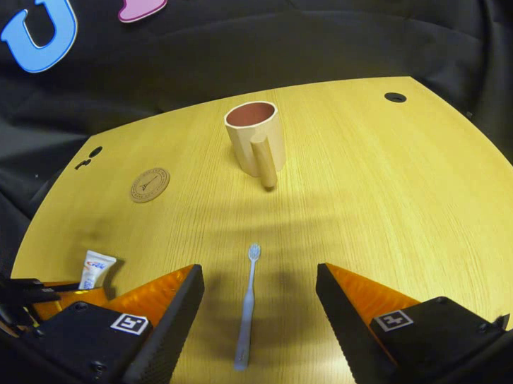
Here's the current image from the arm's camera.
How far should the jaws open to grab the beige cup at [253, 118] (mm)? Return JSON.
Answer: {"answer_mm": 74}
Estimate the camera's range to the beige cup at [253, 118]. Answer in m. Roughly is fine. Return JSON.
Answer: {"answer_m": 0.36}
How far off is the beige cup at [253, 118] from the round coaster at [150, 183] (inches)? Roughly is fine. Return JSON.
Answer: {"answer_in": 10}
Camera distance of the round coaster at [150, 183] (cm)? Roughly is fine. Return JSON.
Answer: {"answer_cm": 41}
